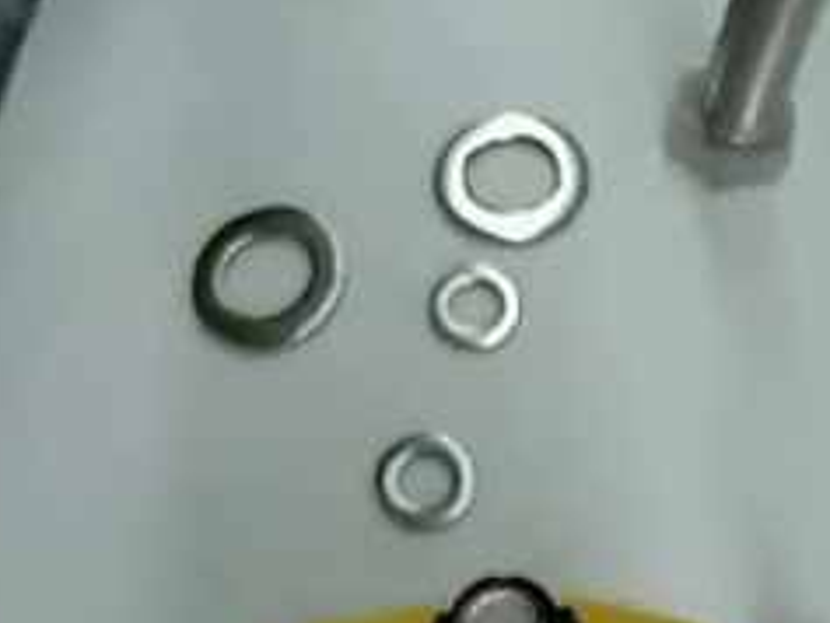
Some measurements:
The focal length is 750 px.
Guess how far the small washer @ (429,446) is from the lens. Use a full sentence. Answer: The small washer @ (429,446) is at a depth of 144 mm.
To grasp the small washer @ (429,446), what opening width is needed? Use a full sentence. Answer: The real-world width of the small washer @ (429,446) is close to 19 mm.
